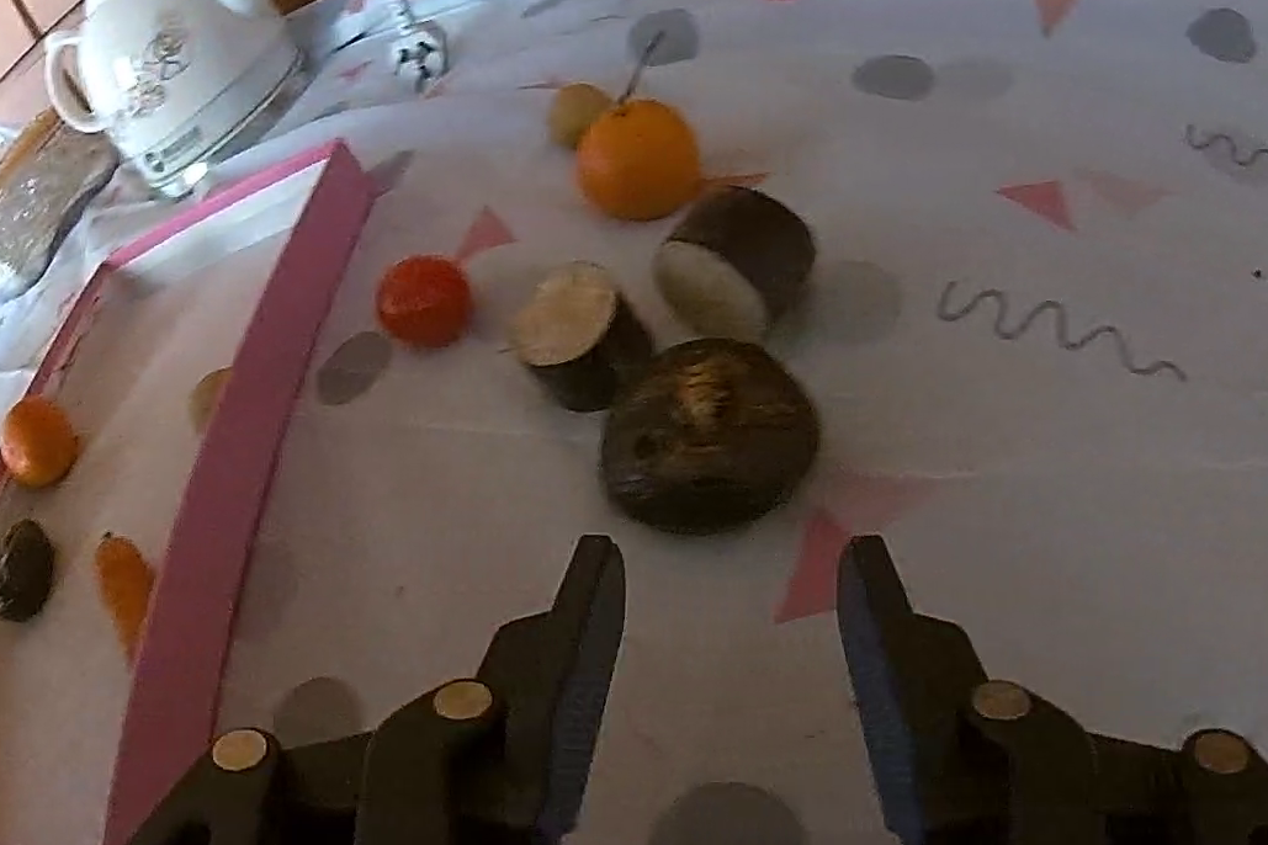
| lens-to-small yellow fruit @ (577, 102) distance | 26.7 cm |
| viewer distance to the red fruit @ (420, 297) | 21.3 cm |
| the dark round fruit @ (715, 430) width across | 4.6 cm |
| the orange @ (638, 169) width, estimated | 3.9 cm |
| camera depth of the dark round fruit @ (715, 430) | 15.4 cm |
